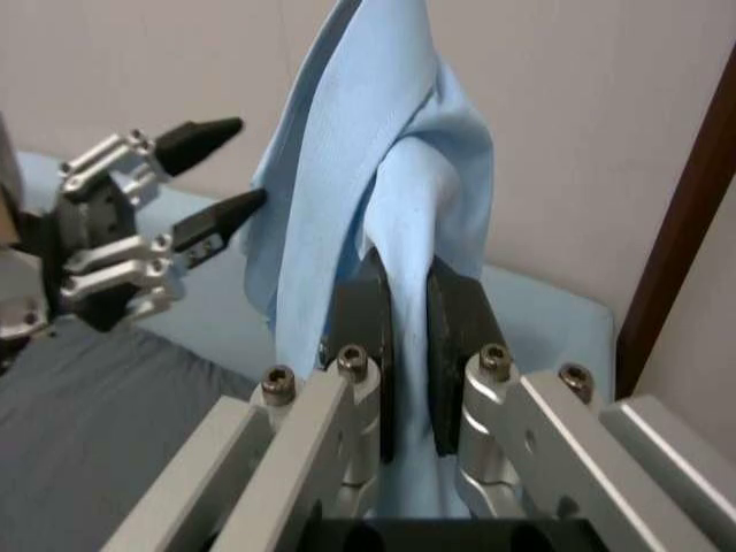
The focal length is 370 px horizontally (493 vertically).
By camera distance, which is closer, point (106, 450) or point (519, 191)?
point (519, 191)

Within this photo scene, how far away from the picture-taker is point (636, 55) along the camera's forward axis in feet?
1.691

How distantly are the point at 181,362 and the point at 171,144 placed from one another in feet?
3.412

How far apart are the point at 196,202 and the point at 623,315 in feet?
3.149

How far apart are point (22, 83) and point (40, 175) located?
0.643ft

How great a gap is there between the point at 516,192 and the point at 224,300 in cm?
77.3

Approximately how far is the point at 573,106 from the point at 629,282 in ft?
0.841

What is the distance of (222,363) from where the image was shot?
1.168m

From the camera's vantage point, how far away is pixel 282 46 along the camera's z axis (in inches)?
28.20

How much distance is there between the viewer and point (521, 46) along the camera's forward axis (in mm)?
566

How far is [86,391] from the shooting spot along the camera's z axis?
44.11 inches

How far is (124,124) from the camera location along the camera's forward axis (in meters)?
0.954

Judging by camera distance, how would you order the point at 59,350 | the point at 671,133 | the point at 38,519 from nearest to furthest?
the point at 671,133 → the point at 38,519 → the point at 59,350

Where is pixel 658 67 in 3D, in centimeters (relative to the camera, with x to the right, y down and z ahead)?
(40.7, -22.0, 51.1)

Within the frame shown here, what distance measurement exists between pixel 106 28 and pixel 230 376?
75.2 centimetres

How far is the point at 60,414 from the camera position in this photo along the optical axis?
1061 millimetres

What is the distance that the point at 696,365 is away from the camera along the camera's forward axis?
0.646 meters

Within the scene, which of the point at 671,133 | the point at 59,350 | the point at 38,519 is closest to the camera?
the point at 671,133

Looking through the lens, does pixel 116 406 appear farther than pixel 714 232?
Yes

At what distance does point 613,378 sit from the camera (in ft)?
2.203

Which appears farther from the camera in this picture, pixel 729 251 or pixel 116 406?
pixel 116 406

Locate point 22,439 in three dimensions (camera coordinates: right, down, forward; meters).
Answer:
(-0.938, 0.331, 1.011)

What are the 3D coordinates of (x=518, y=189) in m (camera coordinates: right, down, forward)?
(0.266, -0.117, 0.647)
